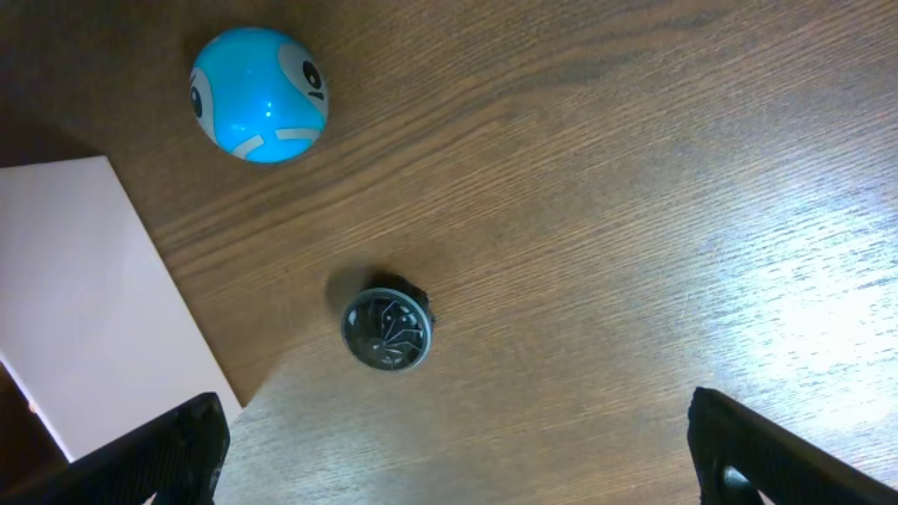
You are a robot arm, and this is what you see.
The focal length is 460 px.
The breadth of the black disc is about five centimetres.
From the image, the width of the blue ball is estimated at six centimetres.
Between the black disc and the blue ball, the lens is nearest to the blue ball.
